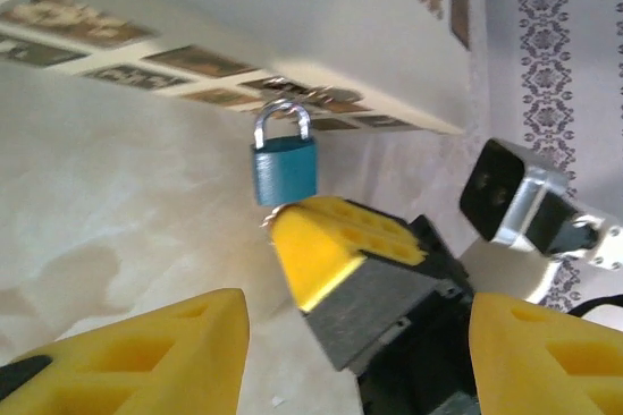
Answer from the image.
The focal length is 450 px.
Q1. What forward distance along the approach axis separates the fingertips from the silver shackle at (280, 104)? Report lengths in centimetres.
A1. 8.6

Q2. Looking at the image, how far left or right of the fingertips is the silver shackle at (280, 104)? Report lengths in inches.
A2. 1.1 left

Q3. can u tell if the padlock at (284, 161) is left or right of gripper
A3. left

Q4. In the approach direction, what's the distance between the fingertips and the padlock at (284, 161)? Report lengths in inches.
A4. 3.1

